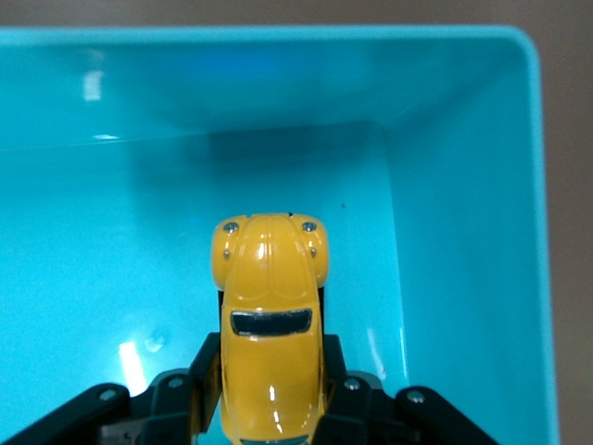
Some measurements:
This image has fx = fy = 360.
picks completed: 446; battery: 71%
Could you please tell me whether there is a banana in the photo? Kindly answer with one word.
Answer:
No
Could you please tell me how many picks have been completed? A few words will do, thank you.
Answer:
446 picks
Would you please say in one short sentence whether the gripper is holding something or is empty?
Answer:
The gripper is holding a yellow toy car.
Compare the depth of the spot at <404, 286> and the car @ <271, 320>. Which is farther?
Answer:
The spot at <404, 286>.
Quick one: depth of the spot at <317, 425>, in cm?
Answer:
Approximately 9.0 cm.
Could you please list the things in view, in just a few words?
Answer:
Yellow toy car, blue bin, black gripper fingers
